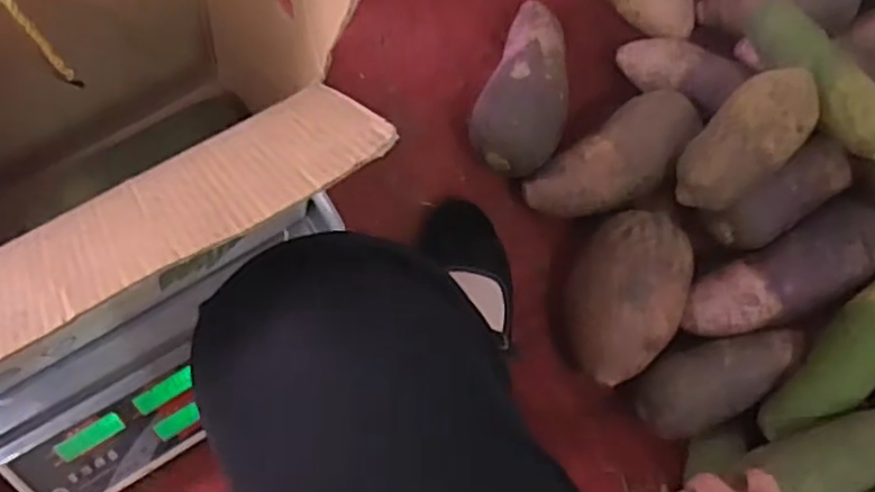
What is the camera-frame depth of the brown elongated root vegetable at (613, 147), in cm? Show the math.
Edges: (543, 214), (691, 101)
Real span across the line of sight ≈ 17.2 cm
Span in pixels = √((691 − 543)² + (214 − 101)²) = 186 px
Focal length ≈ 750 px
Distance from the camera = focal length × real span ÷ span in pixels = 750 × 17.2 ÷ 186 = 69.4 cm
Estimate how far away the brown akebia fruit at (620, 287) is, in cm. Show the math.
Edges: (651, 210), (599, 384)
Real span across the line of sight ≈ 16.3 cm
Span in pixels = √((651 − 599)² + (384 − 210)²) = 182 px
Distance from the camera = focal length × real span ÷ span in pixels = 750 × 16.3 ÷ 182 = 67.2 cm
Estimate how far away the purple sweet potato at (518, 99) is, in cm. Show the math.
Edges: (556, 16), (487, 166)
Real span across the line of sight ≈ 15.5 cm
Span in pixels = √((556 − 487)² + (166 − 16)²) = 165 px
Distance from the camera = focal length × real span ÷ span in pixels = 750 × 15.5 ÷ 165 = 70.5 cm
